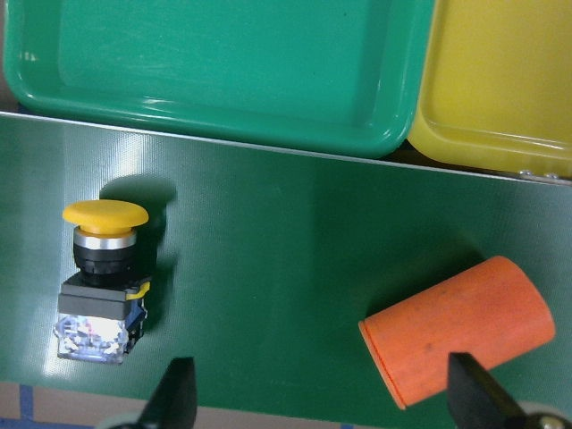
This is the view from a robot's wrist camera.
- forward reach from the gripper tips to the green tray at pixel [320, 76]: 123 millimetres.
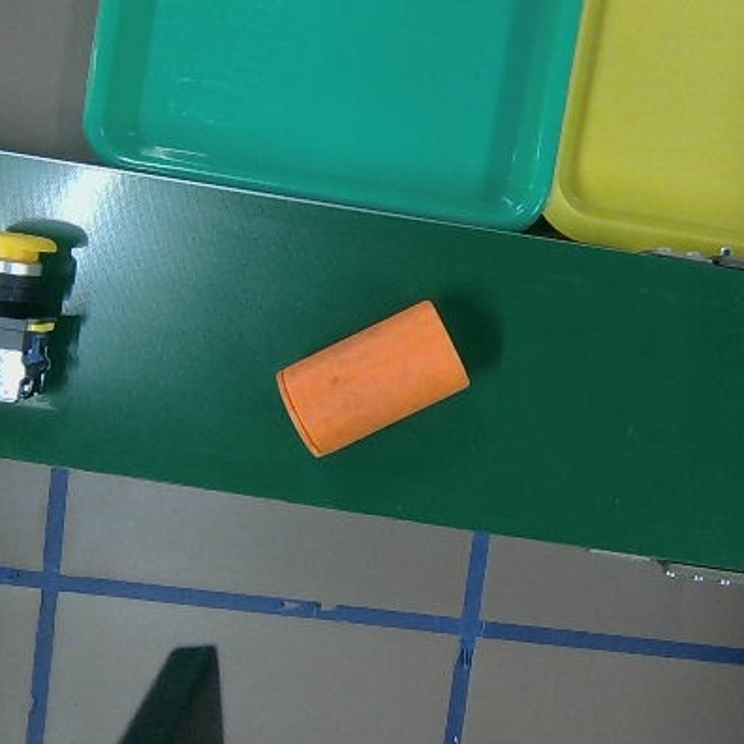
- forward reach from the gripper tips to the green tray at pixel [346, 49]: 346 millimetres.
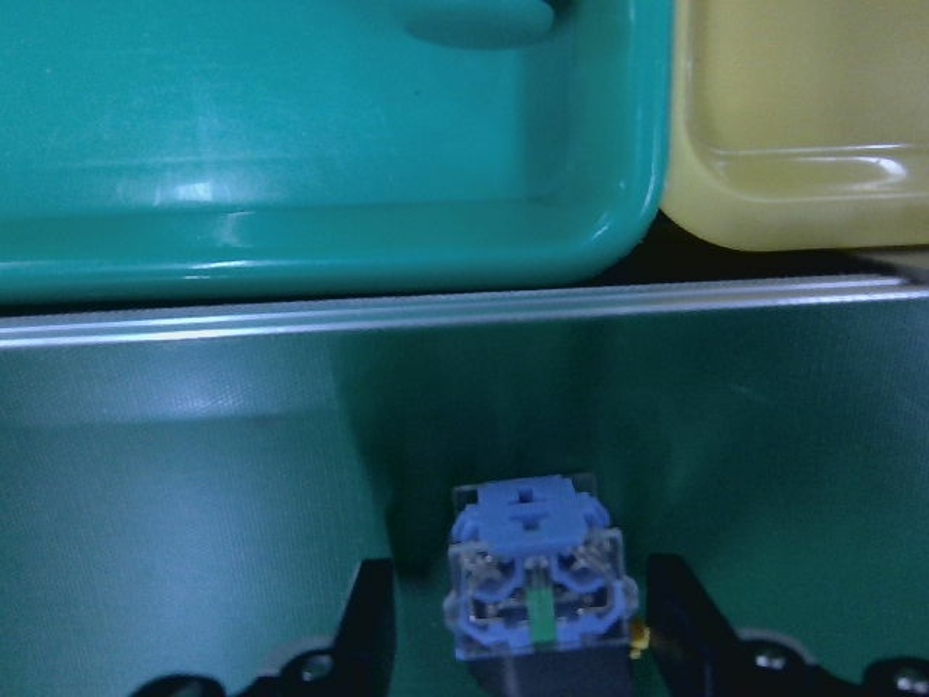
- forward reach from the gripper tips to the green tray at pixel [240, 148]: 40 millimetres.
